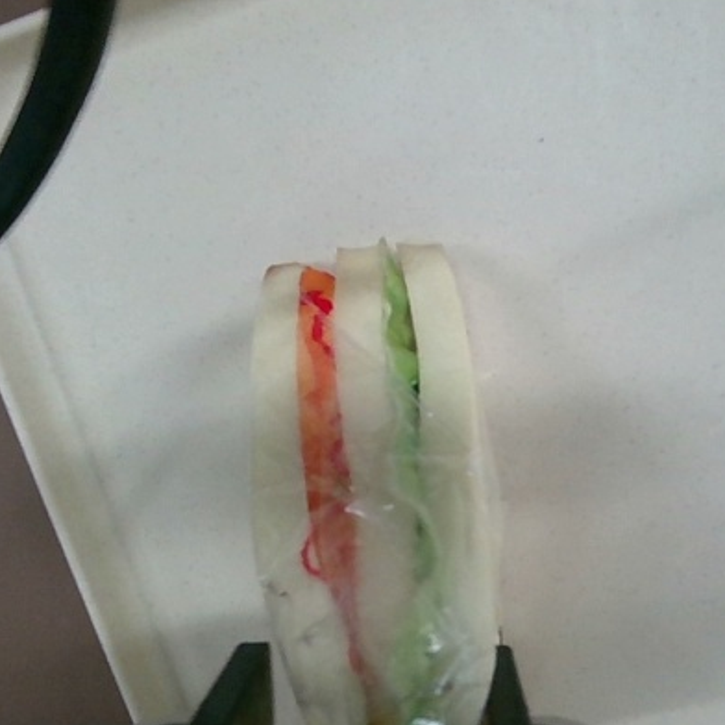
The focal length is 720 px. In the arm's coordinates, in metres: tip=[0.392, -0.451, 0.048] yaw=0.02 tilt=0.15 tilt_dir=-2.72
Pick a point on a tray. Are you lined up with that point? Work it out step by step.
Tray: pixel (724, 365)
Spot straight below the gripper: (377, 677)
Error right in the image ~ 0.082 m
Error up in the image ~ 0.066 m
Image right, in the arm's axes = (cos(yaw), sin(yaw)) = (cos(0.02), sin(0.02)) = (1.000, 0.020)
Image up, in the arm's axes = (-sin(yaw), cos(yaw)) = (-0.020, 1.000)
Move = error right * image right + error up * image up = 0.082 * (1.000, 0.020) + 0.066 * (-0.020, 1.000) = (0.081, 0.068) m
New position = tip + move = (0.392, -0.451) + (0.081, 0.068) = (0.473, -0.383) m
Distance to move = sqrt(0.081**2 + 0.068**2) = 0.106 m
Lined up (within 0.02 m)? 0.106 >= 0.02, so no
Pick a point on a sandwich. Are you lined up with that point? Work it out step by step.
Sandwich: pixel (370, 531)
Spot straight below the gripper: (377, 677)
Error right in the image ~ 0.004 m
Error up in the image ~ 0.041 m
Image right, in the arm's axes = (cos(yaw), sin(yaw)) = (cos(0.02), sin(0.02)) = (1.000, 0.020)
Image up, in the arm's axes = (-sin(yaw), cos(yaw)) = (-0.020, 1.000)
Move = error right * image right + error up * image up = 0.004 * (1.000, 0.020) + 0.041 * (-0.020, 1.000) = (0.003, 0.041) m
New position = tip + move = (0.392, -0.451) + (0.003, 0.041) = (0.395, -0.410) m
Distance to move = sqrt(0.003**2 + 0.041**2) = 0.041 m
Lined up (within 0.02 m)? 0.041 >= 0.02, so no
